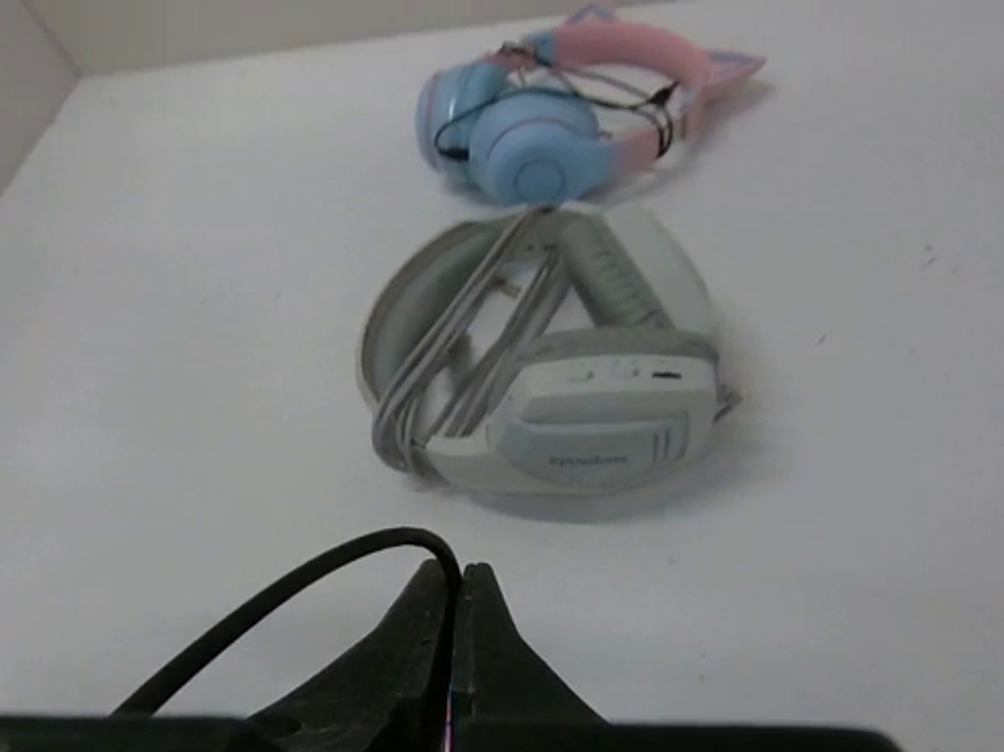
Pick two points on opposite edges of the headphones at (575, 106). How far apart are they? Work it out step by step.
Actual size ≈ 21.5 cm
Opposite edges: (433, 166), (707, 51)
Size in pixels = √((707 − 433)² + (166 − 51)²) = 297 px
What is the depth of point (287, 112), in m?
0.707
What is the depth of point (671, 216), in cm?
52.9
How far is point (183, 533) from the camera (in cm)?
49.8
